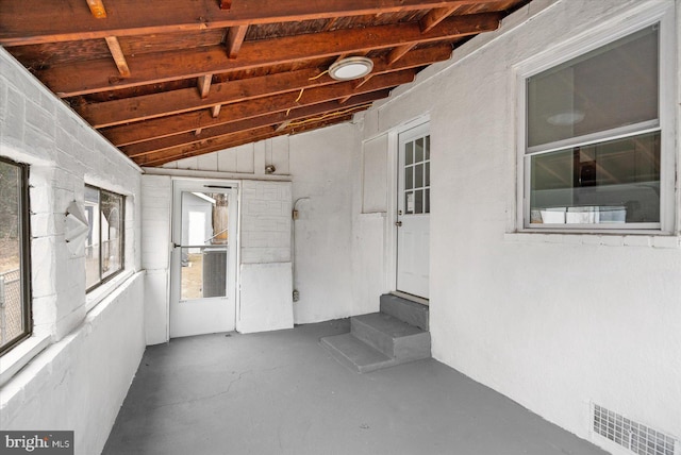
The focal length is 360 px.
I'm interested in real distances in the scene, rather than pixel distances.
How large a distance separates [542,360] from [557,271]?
0.66m

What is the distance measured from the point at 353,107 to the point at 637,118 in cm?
301

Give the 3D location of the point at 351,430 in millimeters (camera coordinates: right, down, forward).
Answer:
(78, 1413, 2486)

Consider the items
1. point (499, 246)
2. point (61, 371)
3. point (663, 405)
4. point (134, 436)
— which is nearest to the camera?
point (61, 371)

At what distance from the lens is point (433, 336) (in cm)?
359

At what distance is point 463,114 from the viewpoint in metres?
3.23

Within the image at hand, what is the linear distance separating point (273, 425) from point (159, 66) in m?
2.40

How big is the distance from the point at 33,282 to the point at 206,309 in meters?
3.02

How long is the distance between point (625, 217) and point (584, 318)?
674mm

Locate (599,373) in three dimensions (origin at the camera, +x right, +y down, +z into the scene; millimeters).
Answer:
(1599, 903, 2201)

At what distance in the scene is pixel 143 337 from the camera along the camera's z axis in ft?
12.8

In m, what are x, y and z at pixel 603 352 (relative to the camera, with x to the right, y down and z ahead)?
(1.61, 0.76, 2.18)

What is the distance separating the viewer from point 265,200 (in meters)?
4.74

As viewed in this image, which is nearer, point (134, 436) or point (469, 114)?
point (134, 436)

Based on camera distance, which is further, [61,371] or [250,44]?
[250,44]

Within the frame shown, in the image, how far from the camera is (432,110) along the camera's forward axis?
362 cm

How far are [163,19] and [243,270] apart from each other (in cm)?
349

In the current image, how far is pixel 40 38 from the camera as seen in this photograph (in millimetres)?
1296

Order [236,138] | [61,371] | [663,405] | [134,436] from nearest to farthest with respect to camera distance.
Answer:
[61,371] < [663,405] < [134,436] < [236,138]

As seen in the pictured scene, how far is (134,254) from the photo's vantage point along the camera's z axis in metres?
3.85

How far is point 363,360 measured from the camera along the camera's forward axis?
137 inches

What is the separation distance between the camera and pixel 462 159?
10.6 feet

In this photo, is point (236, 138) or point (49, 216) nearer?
point (49, 216)
